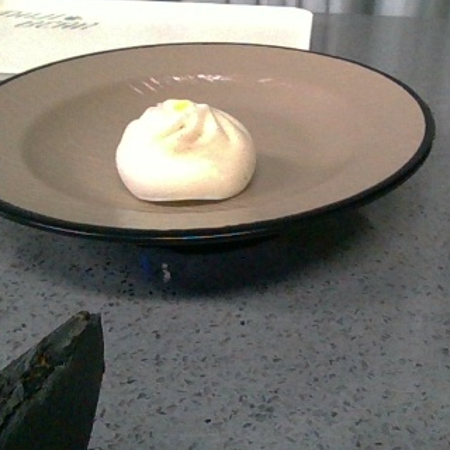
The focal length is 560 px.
When the gripper slides sideways to push the single bun, which side of the gripper trails, right or left, from the camera's view? Right
Once the photo is flipped left to right, which side of the frame holds the black-rimmed plate located at (315, 113), left or right? Left
